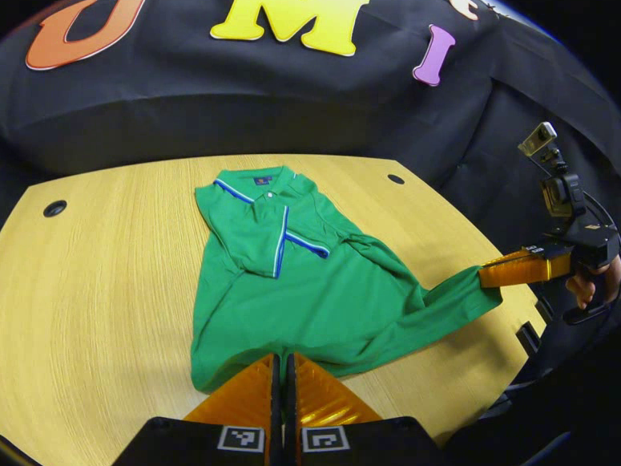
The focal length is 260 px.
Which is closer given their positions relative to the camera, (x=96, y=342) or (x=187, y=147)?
(x=96, y=342)

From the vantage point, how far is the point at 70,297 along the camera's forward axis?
0.19 metres

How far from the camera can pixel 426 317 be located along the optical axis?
24.8 centimetres

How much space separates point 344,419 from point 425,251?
16.77 inches

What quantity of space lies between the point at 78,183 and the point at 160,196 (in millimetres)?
247

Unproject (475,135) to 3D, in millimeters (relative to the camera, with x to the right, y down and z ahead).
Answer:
(685, -468, 826)

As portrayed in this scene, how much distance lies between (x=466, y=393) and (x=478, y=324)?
0.454 feet

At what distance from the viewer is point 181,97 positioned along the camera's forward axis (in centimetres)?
41.7

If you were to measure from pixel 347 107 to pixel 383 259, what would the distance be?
48.1 cm

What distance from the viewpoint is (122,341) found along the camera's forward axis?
18.2cm

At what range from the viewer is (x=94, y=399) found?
12.0 cm

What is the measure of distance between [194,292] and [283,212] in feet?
0.64

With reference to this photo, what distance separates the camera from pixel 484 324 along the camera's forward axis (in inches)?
12.64

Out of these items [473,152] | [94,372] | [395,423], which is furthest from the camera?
[473,152]

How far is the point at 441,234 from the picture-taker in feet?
1.68

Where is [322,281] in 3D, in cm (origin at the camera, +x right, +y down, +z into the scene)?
(1.6, 6.9, 31.3)

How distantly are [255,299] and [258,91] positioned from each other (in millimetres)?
494

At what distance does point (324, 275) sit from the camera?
322 mm

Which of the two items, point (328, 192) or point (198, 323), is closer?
point (198, 323)

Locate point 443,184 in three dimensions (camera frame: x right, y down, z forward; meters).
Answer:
(0.590, -0.256, 1.013)

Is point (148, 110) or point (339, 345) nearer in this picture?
point (339, 345)

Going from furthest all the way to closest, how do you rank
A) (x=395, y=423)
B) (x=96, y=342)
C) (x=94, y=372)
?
1. (x=96, y=342)
2. (x=94, y=372)
3. (x=395, y=423)

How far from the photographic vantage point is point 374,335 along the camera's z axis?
25.9 cm
